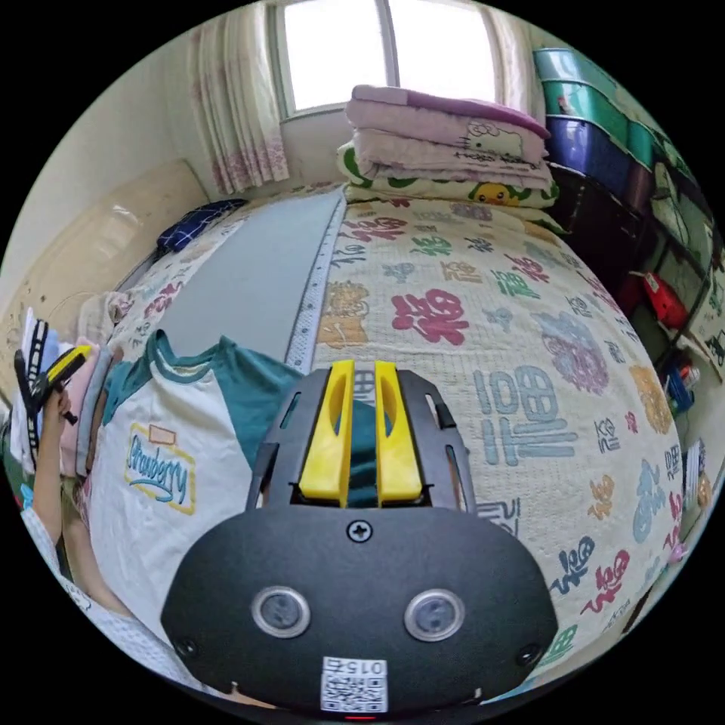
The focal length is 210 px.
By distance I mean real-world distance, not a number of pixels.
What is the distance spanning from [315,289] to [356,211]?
19.35 inches

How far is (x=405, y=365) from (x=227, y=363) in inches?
10.18

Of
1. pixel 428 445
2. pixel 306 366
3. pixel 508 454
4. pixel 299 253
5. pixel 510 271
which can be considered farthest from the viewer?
pixel 299 253

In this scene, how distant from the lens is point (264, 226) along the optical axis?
2.139ft

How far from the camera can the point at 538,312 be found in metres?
0.31

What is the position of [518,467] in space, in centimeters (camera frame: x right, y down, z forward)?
(18.4, 11.5, 19.1)

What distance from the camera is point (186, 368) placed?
11.38 inches

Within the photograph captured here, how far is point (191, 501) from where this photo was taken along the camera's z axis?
0.18 metres

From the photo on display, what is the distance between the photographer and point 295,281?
15.73 inches

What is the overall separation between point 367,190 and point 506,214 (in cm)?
54.6

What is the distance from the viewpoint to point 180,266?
0.61 meters

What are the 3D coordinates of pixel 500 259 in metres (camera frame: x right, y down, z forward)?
(0.340, -0.263, 0.412)

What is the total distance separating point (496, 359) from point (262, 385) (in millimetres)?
326

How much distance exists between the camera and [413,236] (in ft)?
1.59

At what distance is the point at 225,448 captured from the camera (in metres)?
0.22

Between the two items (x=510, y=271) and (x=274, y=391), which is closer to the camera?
(x=274, y=391)

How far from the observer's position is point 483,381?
256 millimetres

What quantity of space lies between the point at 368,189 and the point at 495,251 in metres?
0.55

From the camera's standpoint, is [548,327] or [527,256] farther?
[527,256]

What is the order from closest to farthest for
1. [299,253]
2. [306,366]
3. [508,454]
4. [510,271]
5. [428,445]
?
[428,445] → [508,454] → [306,366] → [510,271] → [299,253]

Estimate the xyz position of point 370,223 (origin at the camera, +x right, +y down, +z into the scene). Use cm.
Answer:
(3.1, -43.1, 55.6)

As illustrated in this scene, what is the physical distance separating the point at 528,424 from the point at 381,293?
12.13 inches

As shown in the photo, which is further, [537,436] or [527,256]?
[527,256]
